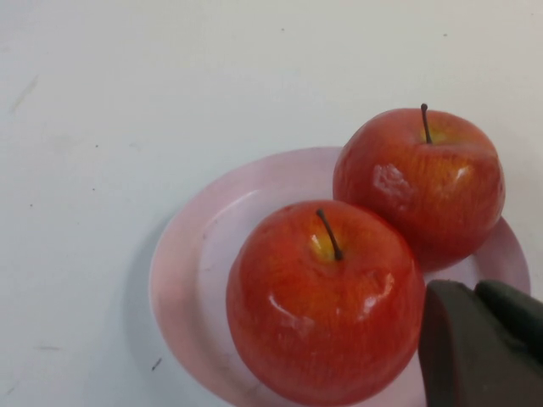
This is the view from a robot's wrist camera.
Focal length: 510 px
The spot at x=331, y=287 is 3 inches above the tabletop.
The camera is 9 inches above the tabletop.
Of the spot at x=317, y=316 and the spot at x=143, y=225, the spot at x=143, y=225 is lower.
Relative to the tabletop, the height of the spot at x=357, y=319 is 3 inches.
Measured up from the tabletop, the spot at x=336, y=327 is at 3 inches.
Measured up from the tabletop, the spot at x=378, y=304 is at 3 inches.
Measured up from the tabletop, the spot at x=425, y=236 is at 2 inches.
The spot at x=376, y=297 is 3 inches above the tabletop.
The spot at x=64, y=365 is 0 inches above the tabletop.
